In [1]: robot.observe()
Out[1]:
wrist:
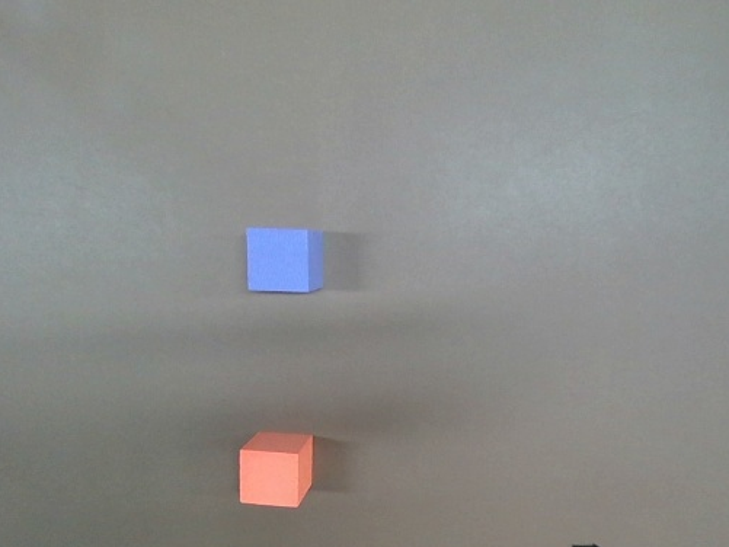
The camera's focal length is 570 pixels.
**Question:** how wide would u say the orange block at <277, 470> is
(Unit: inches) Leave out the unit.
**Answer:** 3.2

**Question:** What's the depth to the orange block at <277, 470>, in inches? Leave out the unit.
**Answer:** 22.9

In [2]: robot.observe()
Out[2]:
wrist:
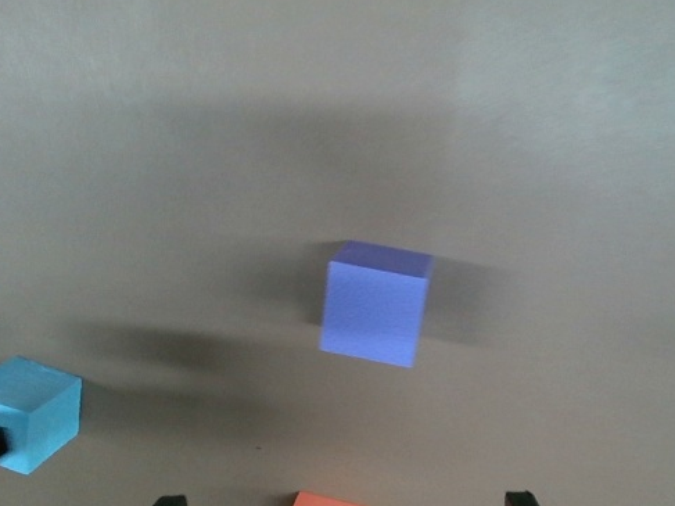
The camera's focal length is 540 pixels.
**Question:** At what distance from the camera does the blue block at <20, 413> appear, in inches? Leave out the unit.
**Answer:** 15.4

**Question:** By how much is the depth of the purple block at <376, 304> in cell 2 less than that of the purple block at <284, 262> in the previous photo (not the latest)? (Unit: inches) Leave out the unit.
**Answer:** 8.3

